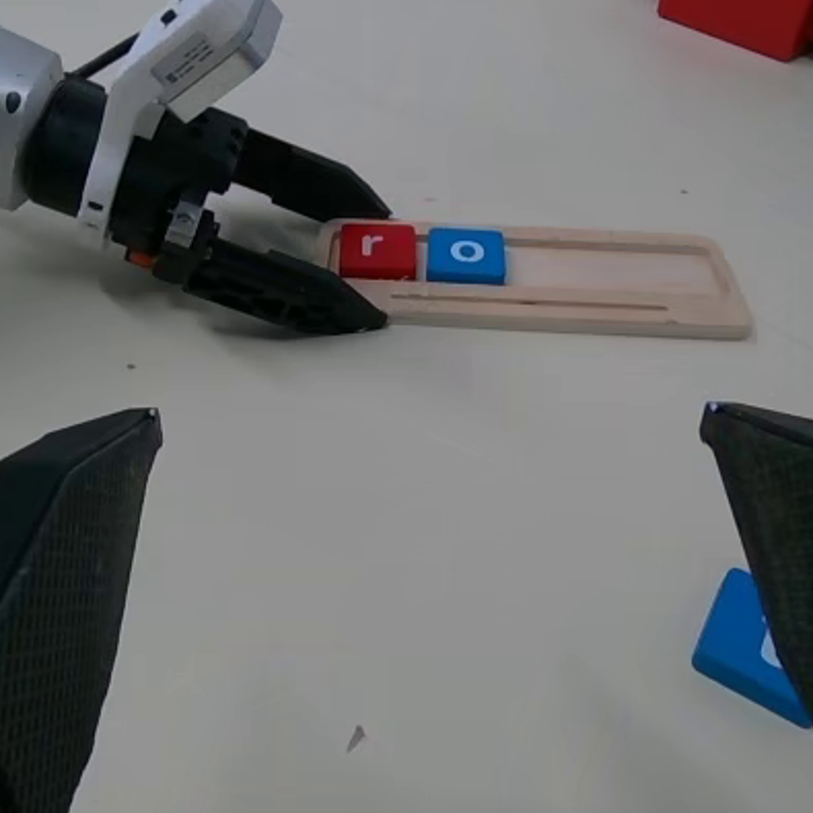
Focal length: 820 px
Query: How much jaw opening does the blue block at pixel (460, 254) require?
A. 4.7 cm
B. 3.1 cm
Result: B
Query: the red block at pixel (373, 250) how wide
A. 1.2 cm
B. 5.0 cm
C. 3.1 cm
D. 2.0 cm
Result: C
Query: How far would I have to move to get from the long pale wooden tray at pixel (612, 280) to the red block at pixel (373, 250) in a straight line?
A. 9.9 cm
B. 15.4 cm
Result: A
